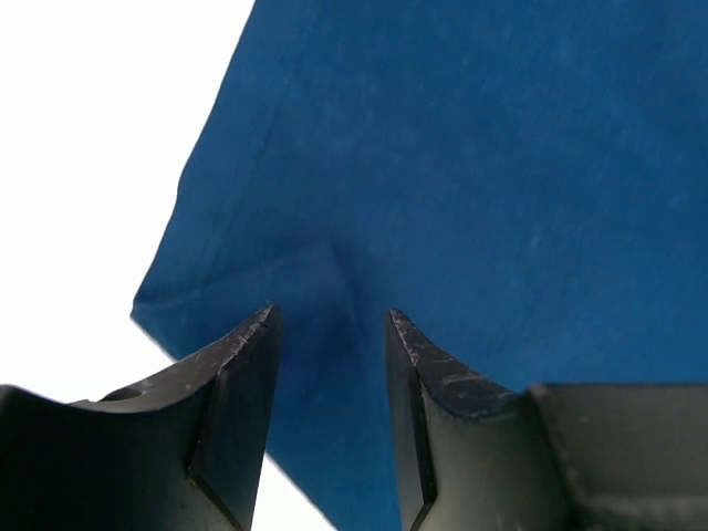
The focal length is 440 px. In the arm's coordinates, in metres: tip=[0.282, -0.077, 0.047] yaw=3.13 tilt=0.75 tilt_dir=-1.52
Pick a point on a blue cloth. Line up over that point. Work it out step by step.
Blue cloth: pixel (478, 166)
Spot straight below the gripper: (338, 298)
Offset right in the image ≈ 0.055 m
Offset up in the image ≈ 0.054 m
Image right, in the arm's axes = (cos(yaw), sin(yaw)) = (cos(3.13), sin(3.13)) = (-1.000, 0.012)
Image up, in the arm's axes = (-sin(yaw), cos(yaw)) = (-0.012, -1.000)
Move = offset right × image right + offset up × image up = 0.055 × (-1.000, 0.012) + 0.054 × (-0.012, -1.000) = (-0.056, -0.053) m
Target = tip + move = (0.282, -0.077) + (-0.056, -0.053) = (0.226, -0.130) m
Length of the move = √((-0.056)² + (-0.053)²) = 0.077 m
Lined up to begin with (within 0.02 m)? 0.077 ≥ 0.02, so no
